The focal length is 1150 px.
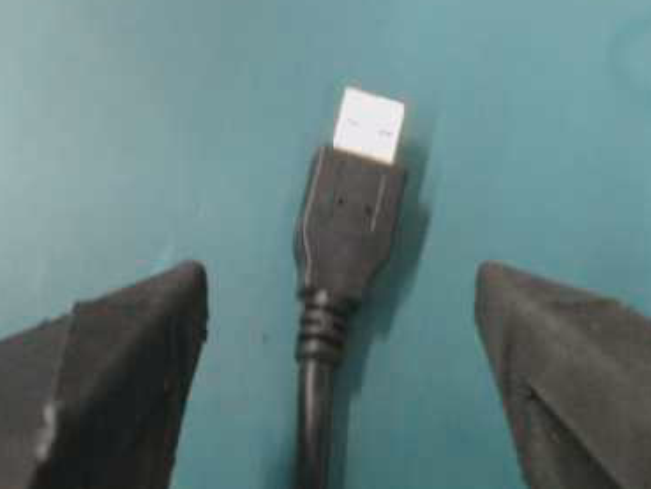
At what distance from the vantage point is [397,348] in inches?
7.41

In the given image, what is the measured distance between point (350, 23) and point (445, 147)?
0.107 feet

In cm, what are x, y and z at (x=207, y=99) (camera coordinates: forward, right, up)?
(21.1, -2.2, 2.7)

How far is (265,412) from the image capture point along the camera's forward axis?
183 millimetres

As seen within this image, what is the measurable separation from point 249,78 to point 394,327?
0.185 ft

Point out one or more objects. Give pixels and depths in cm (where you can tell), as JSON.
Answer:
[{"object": "wire", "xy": [346, 232]}, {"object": "teal mat", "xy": [4, 75], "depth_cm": 21.2}]

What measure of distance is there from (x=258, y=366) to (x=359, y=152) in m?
0.04

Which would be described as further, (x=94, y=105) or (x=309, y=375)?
(x=94, y=105)

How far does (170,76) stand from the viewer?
0.21 m

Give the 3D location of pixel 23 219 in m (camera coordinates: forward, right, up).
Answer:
(0.198, -0.052, 0.004)

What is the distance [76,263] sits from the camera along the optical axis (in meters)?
0.19

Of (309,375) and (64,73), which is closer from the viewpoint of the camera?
(309,375)

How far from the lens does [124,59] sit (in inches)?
8.44

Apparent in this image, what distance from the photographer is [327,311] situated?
0.598ft

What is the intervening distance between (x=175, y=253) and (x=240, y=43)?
4.6 cm

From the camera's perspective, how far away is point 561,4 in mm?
223

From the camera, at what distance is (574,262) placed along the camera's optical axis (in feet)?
0.65

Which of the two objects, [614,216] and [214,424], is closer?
[214,424]
